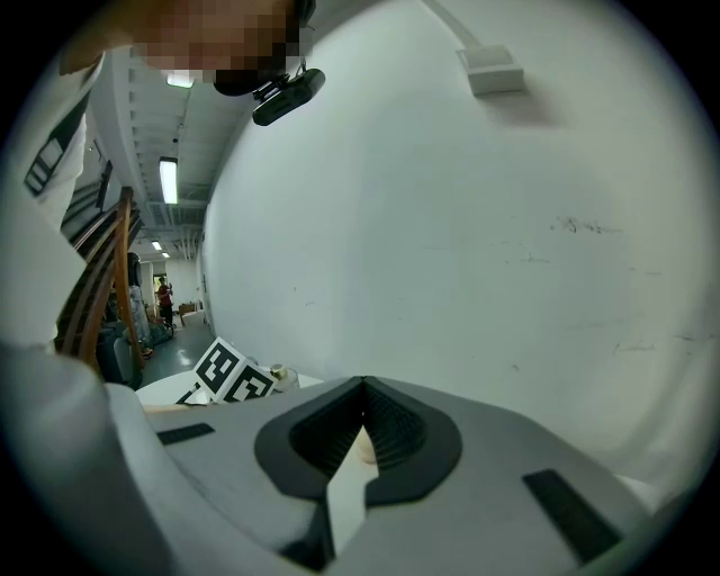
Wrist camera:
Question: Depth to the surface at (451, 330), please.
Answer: Roughly 22.5 centimeters

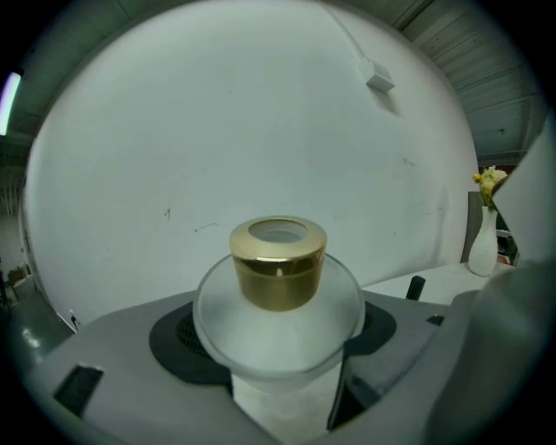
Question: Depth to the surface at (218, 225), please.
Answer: Roughly 20.6 centimeters

